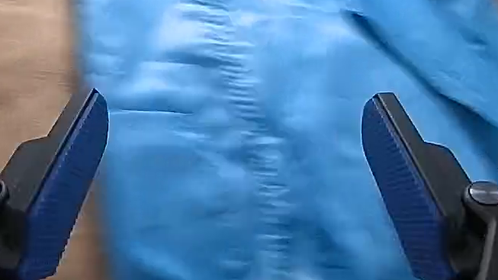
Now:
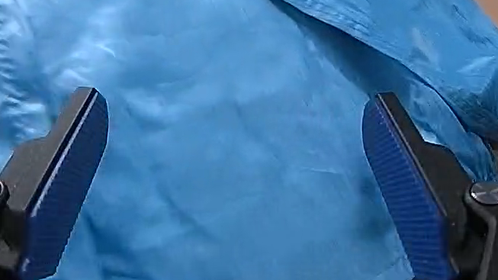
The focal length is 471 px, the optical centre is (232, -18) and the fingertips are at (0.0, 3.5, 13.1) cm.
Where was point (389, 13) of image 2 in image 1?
out of view
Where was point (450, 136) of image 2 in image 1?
out of view
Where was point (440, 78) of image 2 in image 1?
out of view
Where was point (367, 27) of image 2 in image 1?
[486, 108]
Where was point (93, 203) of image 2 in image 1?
[315, 216]
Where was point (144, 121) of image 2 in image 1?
[344, 159]
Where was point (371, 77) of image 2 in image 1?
[485, 145]
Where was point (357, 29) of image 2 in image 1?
[479, 109]
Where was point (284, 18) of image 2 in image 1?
[429, 97]
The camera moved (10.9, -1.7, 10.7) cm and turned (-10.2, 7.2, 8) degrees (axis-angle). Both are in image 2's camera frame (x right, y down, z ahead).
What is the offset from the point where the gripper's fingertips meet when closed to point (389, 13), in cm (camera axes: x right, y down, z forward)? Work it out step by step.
Same point in image 1: out of view, so can't triangulate
Depth: about 35.5 cm
Right of the camera: about 12.3 cm
Down from the camera: about 2.4 cm
Offset = (right, down, depth) - fingertips = (12.3, 2.4, 35.5) - (0.0, 3.5, 13.1) = (12.3, -1.1, 22.4) cm
If I closed now, would that point be between the fingertips? no
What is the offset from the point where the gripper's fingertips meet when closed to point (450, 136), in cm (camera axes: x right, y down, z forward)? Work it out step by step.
Same point in image 1: out of view, so can't triangulate
Depth: about 29.6 cm
Right of the camera: about 15.5 cm
Down from the camera: about 10.9 cm
Offset = (right, down, depth) - fingertips = (15.5, 10.9, 29.6) - (0.0, 3.5, 13.1) = (15.5, 7.4, 16.5) cm
If I closed now, would that point be between the fingertips? no
